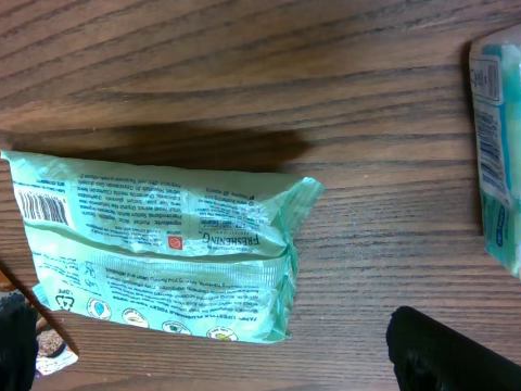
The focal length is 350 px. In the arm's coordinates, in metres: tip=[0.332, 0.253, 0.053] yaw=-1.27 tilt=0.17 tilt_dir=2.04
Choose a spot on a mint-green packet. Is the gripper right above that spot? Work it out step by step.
Mint-green packet: pixel (164, 246)
Going straight down, the gripper lands at: (237, 248)
Gap right in the image ≈ -0.028 m
Gap up in the image ≈ -0.002 m
Image right, in the arm's axes = (cos(yaw), sin(yaw)) = (cos(-1.27), sin(-1.27)) = (0.296, -0.955)
Image up, in the arm's axes = (-sin(yaw), cos(yaw)) = (0.955, 0.296)
Move = gap right × image right + gap up × image up = -0.028 × (0.296, -0.955) + (-0.002) × (0.955, 0.296) = (-0.010, 0.026) m
Goal = tip + move = (0.332, 0.253) + (-0.010, 0.026) = (0.322, 0.279) m
Length of the move = √((-0.010)² + 0.026²) = 0.028 m
Lined up (within 0.02 m)? 0.028 ≥ 0.02, so no
